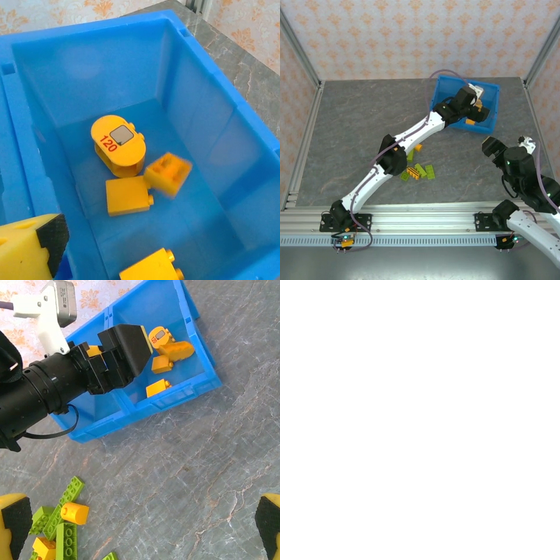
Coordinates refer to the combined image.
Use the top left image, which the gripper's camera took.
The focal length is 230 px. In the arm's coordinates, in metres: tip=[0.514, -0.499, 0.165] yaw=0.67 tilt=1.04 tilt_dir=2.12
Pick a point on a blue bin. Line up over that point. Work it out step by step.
Blue bin: at (246, 125)
Where the gripper would land: (152, 255)
Error right in the picture ~ 0.057 m
Error up in the picture ~ 0.077 m
Picture right, in the arm's axes = (cos(yaw), sin(yaw)) = (cos(0.67), sin(0.67)) = (0.784, 0.621)
Picture up, in the arm's axes = (-sin(yaw), cos(yaw)) = (-0.621, 0.784)
Move = error right * picture right + error up * picture up = 0.057 * (0.784, 0.621) + 0.077 * (-0.621, 0.784) = (-0.003, 0.096) m
New position = tip + move = (0.514, -0.499) + (-0.003, 0.096) = (0.511, -0.403) m
Distance to move = sqrt((-0.003)**2 + 0.096**2) = 0.096 m
Lined up to begin with (within 0.02 m)? 0.096 >= 0.02, so no
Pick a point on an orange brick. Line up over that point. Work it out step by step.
Orange brick: at (167, 173)
Where the gripper would land: (152, 255)
Error right in the picture ~ 0.010 m
Error up in the picture ~ 0.069 m
Picture right, in the arm's axes = (cos(yaw), sin(yaw)) = (cos(0.67), sin(0.67)) = (0.784, 0.621)
Picture up, in the arm's axes = (-sin(yaw), cos(yaw)) = (-0.621, 0.784)
Move = error right * picture right + error up * picture up = 0.010 * (0.784, 0.621) + 0.069 * (-0.621, 0.784) = (-0.035, 0.060) m
New position = tip + move = (0.514, -0.499) + (-0.035, 0.060) = (0.479, -0.439) m
Distance to move = sqrt((-0.035)**2 + 0.060**2) = 0.069 m
Lined up to begin with (within 0.02 m)? 0.069 >= 0.02, so no
